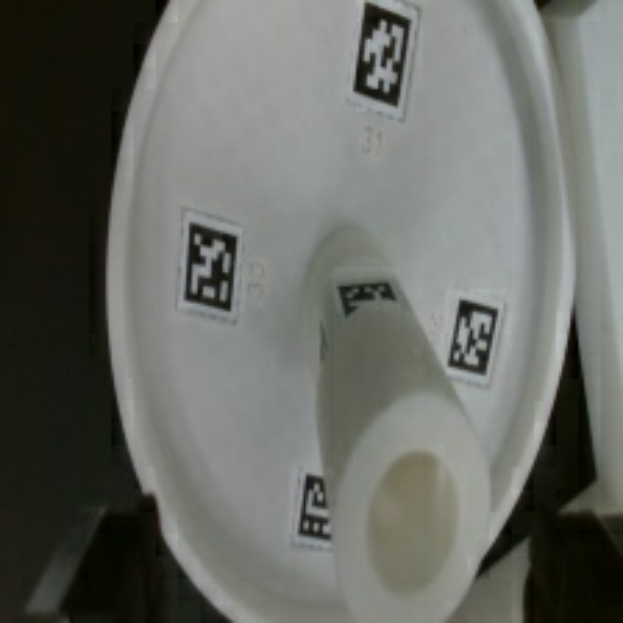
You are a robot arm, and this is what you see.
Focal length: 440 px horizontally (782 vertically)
Tell me the distance between the camera and the spot at pixel (607, 243).
Options: 64 cm | 19 cm | 35 cm
19 cm
camera to the spot at pixel (449, 468) distance pls
Options: 11 cm | 6 cm
11 cm
Tell me the distance between the spot at pixel (496, 538) and the spot at pixel (449, 468).
Options: 10 cm | 15 cm
15 cm
Work out how far the spot at pixel (443, 538) is from the camera's viewpoint.
Options: 3 cm | 6 cm | 12 cm | 26 cm
12 cm
